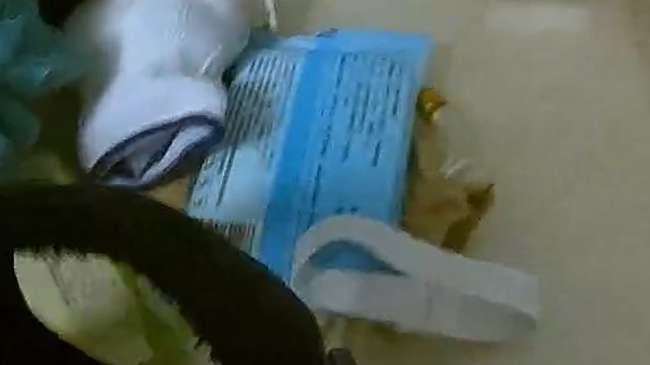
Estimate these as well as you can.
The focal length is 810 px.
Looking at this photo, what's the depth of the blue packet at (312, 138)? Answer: approx. 27.9 centimeters
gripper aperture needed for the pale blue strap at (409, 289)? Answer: approx. 2.8 centimeters
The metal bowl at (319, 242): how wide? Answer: not in this picture
